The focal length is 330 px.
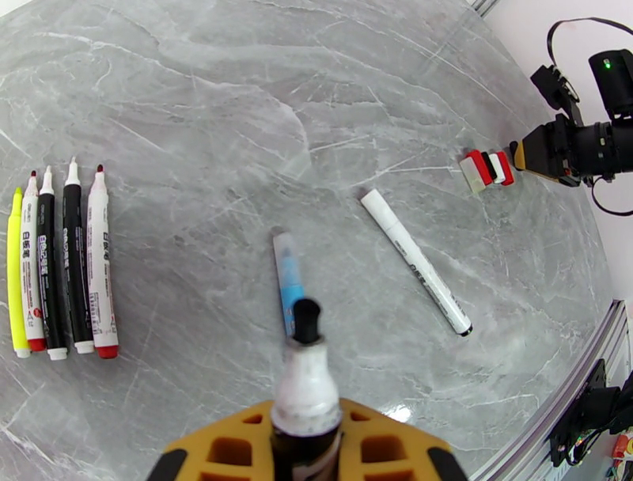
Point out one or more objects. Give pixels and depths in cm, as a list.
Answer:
- black-tipped pen (305, 380): 5.7 cm

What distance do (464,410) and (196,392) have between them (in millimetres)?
223

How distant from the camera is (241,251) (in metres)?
0.220

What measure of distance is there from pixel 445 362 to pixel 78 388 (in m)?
0.280

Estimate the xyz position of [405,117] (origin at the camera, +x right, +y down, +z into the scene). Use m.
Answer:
(0.097, -0.132, 0.304)

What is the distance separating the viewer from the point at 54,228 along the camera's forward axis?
0.571 ft

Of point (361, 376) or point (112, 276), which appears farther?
point (361, 376)

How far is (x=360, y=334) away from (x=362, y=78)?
24.5cm

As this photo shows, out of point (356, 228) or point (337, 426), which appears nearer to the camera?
point (337, 426)

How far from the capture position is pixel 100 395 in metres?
0.165

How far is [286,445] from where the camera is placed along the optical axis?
0.060m

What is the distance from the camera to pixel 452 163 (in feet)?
1.012

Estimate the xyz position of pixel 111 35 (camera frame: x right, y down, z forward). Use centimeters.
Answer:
(-19.8, -21.4, 22.9)

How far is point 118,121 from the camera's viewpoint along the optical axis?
214mm

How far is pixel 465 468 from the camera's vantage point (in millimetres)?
227

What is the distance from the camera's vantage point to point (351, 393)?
0.218 meters

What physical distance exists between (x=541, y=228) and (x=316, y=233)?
12.17 inches

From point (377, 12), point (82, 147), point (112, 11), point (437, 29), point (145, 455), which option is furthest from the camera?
point (437, 29)
